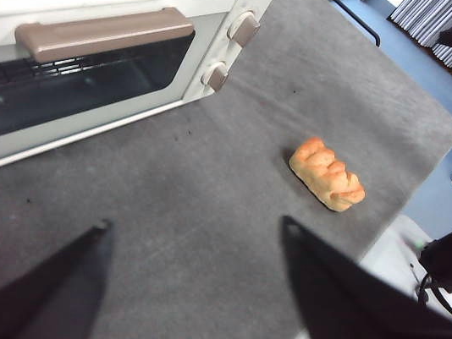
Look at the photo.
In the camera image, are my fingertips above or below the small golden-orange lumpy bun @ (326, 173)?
below
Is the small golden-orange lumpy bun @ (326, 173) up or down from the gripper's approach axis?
down
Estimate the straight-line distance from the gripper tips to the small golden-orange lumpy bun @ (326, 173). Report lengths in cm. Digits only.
42.6
